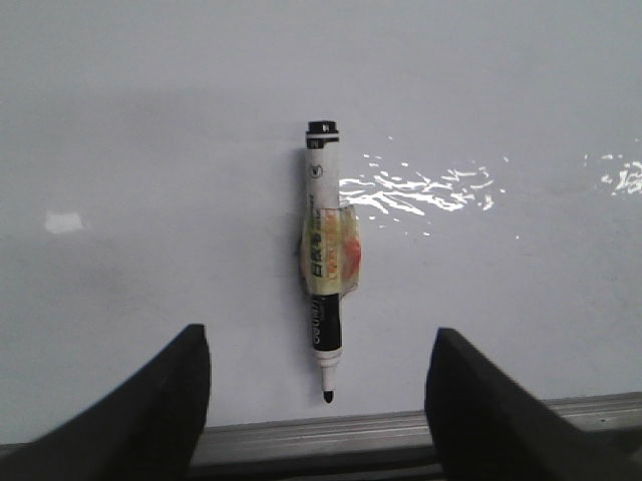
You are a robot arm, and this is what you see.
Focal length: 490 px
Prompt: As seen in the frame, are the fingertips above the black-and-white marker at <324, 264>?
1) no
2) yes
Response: 1

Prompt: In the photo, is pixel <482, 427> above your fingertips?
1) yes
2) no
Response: 2

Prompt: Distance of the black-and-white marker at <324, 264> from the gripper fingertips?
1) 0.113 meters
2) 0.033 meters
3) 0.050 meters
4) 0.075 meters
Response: 1

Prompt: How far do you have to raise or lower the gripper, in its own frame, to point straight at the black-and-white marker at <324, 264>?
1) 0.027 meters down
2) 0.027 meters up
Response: 1

